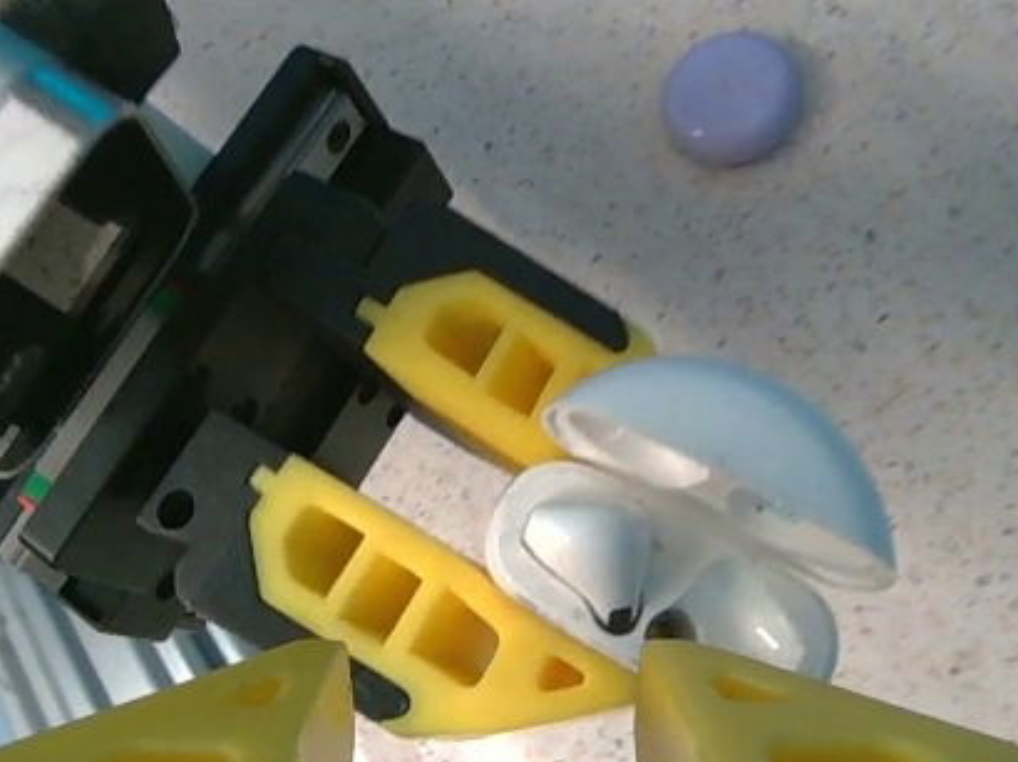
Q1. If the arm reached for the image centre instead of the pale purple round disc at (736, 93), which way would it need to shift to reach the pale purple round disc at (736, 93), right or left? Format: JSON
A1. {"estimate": "right"}

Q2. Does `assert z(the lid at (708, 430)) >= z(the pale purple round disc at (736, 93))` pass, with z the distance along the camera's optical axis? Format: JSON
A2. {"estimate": "no"}

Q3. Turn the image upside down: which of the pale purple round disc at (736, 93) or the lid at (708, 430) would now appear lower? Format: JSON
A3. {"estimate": "the pale purple round disc"}

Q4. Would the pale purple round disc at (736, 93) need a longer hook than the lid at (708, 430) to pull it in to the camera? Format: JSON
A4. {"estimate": "yes"}

